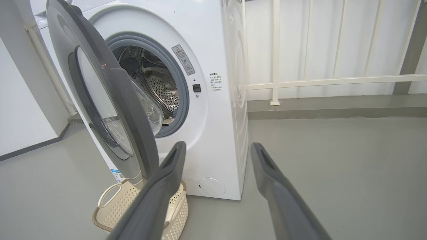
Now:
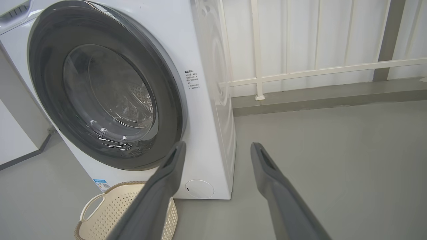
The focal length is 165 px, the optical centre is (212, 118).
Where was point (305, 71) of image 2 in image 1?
[323, 79]
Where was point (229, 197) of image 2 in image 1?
[239, 198]
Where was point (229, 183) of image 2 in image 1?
[241, 184]
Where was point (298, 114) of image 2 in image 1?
[312, 122]
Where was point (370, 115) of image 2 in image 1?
[387, 129]
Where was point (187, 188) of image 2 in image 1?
[199, 186]
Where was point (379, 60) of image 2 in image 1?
[400, 73]
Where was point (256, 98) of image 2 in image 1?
[270, 103]
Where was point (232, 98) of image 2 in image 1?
[247, 101]
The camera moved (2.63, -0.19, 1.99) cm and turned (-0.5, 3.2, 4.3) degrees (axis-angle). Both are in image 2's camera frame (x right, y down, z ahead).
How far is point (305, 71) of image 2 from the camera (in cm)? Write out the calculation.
Match in image 1: (323, 79)
Lens distortion: small
With the camera's turn undone = (323, 79) rotated by (0.5, -3.2, -4.3) degrees = (307, 71)
Shift in x = 307 − 305 = 2 px, too small to triangulate
Depth ≈ 103.4 cm
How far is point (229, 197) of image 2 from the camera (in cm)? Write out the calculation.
Match in image 1: (239, 198)
Lens distortion: small
With the camera's turn undone = (239, 198) rotated by (0.5, -3.2, -4.3) degrees = (235, 194)
Shift in x = 235 − 229 = 6 px, too small to triangulate
Depth ≈ 55.9 cm
